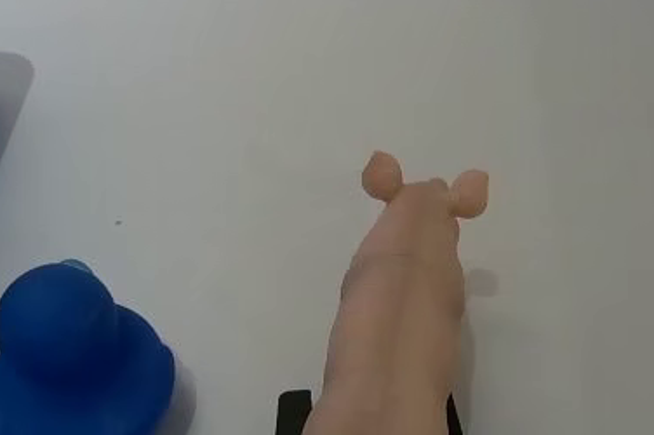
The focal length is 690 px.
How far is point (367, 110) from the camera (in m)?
0.248
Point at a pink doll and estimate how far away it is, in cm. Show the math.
Position in the image: (402, 314)
Edge pixels: (329, 340), (459, 366)
Size in the image = sqrt((459 - 329)**2 + (366 - 340)**2) = 133 px
Actual size ~ 3.0 cm
Depth = focal length * actual size / size in the image = 690 * 3.0 / 133 = 15.6 cm
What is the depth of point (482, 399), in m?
0.185
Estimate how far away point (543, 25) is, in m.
0.277
